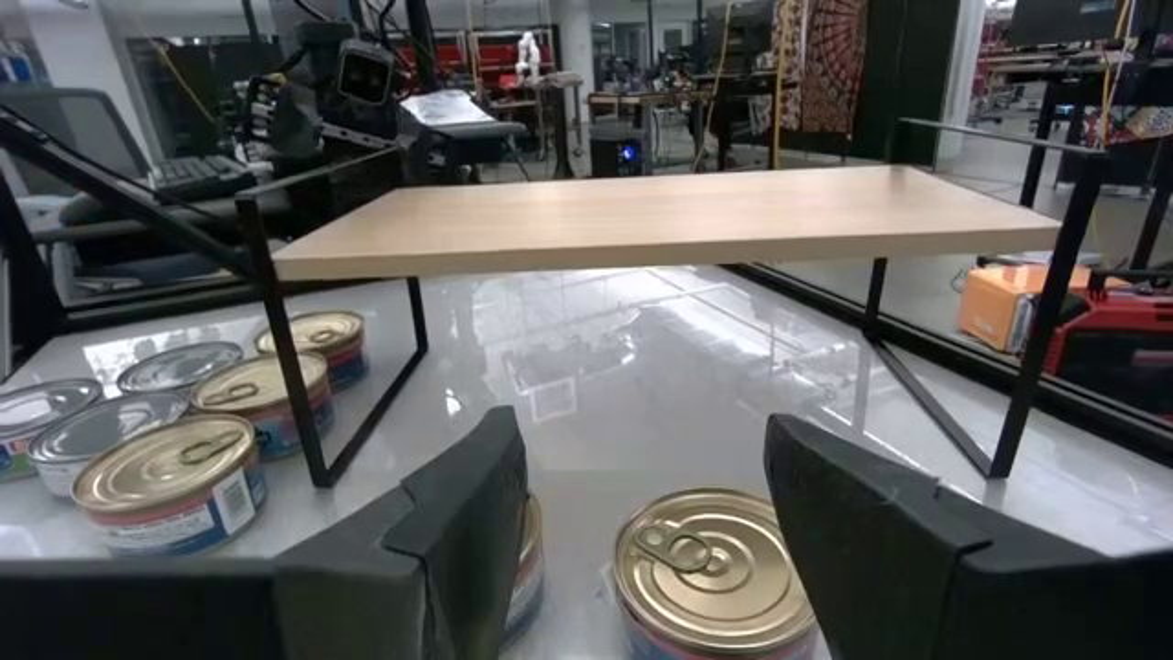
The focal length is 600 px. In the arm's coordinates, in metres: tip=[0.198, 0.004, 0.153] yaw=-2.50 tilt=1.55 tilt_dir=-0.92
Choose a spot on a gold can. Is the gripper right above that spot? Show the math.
Gold can: at (715, 569)
Going straight down, the gripper lands: below the picture
Gap right in the picture ≈ 0.028 m
Gap up in the picture ≈ 0.093 m
Picture right, in the arm's axes = (cos(yaw), sin(yaw)) = (cos(-2.50), sin(-2.50)) = (-0.801, -0.598)
Picture up, in the arm's axes = (-sin(yaw), cos(yaw)) = (0.598, -0.801)
Move = gap right × picture right + gap up × picture up = 0.028 × (-0.801, -0.598) + 0.093 × (0.598, -0.801) = (0.033, -0.091) m
New position = tip + move = (0.198, 0.004) + (0.033, -0.091) = (0.231, -0.087) m
Length of the move = √(0.033² + (-0.091)²) = 0.097 m
Lined up (within 0.02 m)? 0.097 ≥ 0.02, so no
